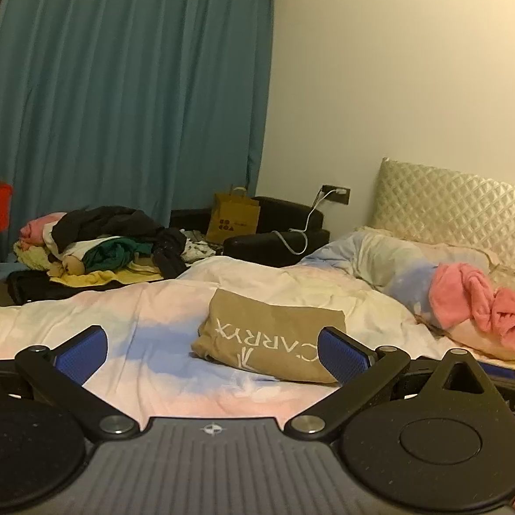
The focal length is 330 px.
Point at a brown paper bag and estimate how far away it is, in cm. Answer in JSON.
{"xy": [236, 213], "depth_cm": 186.6}
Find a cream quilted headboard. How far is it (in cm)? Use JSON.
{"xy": [430, 205], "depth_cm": 119.1}
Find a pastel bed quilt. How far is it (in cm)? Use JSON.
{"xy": [150, 375], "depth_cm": 52.1}
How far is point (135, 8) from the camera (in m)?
1.447
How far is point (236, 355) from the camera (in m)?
0.553
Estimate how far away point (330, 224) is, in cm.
180.6
